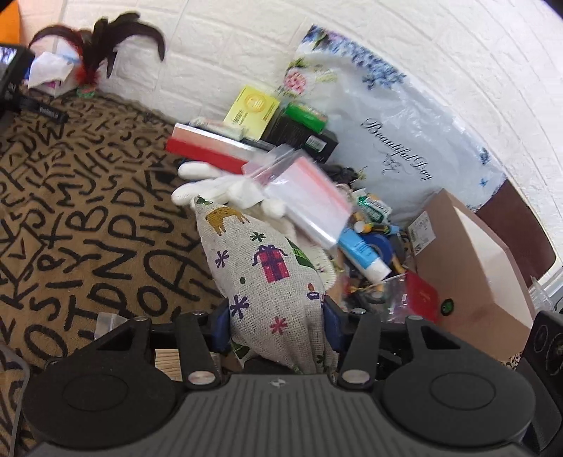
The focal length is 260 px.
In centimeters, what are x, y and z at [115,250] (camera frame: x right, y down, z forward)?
(-15.2, 1.1, 21.2)

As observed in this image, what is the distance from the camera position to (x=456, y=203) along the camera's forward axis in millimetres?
440

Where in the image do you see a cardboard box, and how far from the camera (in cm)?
(472,267), 29.8 cm

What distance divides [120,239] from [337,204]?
0.245 metres

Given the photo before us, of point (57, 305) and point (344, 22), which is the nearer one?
point (57, 305)

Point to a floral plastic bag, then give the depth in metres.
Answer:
(398, 141), 0.400 metres

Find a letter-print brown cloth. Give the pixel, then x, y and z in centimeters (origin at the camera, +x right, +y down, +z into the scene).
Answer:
[77,197], at (-22.0, -4.5, 22.5)

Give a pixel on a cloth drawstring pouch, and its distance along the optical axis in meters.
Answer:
(267,274), 0.139 meters

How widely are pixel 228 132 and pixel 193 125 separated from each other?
4.8 cm

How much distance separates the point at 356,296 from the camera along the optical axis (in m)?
0.271

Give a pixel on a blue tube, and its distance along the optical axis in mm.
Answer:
(362,253), 308 mm

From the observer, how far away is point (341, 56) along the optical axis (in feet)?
1.062

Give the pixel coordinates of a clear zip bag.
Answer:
(310, 200)

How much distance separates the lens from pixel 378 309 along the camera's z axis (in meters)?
0.271

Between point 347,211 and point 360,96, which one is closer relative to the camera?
point 347,211

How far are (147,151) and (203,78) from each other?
0.180 meters

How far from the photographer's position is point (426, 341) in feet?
0.260

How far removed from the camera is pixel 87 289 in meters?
0.176

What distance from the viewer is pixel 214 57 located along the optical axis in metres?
0.362

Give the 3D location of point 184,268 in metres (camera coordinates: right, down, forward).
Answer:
(-0.088, 0.028, 0.238)

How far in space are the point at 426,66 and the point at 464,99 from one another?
101 mm

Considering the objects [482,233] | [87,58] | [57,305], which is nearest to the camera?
[57,305]

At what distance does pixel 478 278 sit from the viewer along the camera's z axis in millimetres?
280
